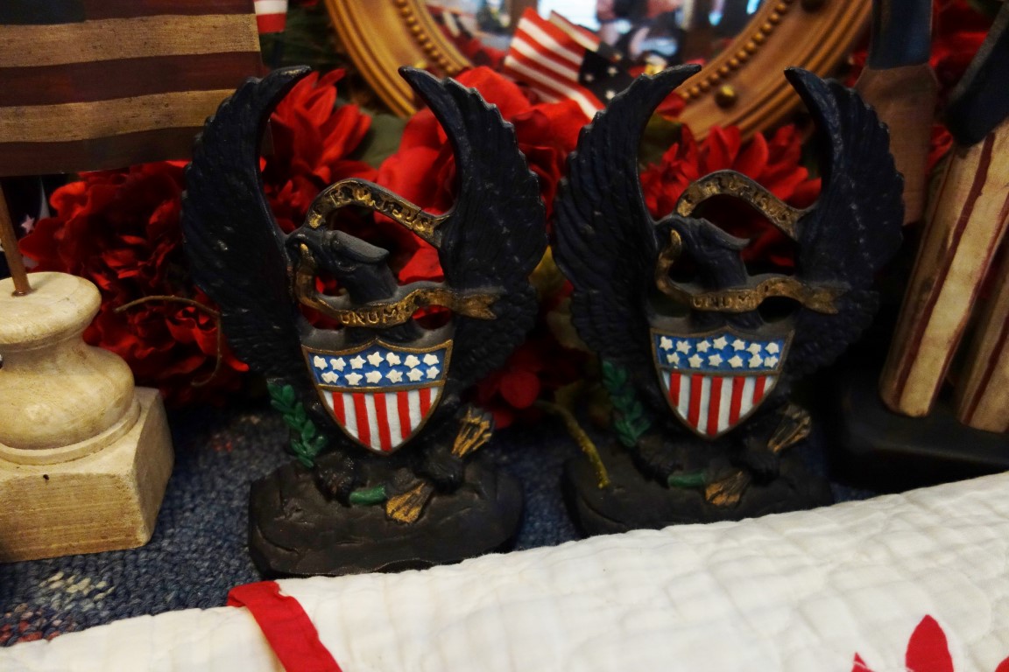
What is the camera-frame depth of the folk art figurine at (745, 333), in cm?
30.6
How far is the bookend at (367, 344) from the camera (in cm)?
29.5
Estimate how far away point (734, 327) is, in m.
0.279
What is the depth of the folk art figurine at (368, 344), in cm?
29.5
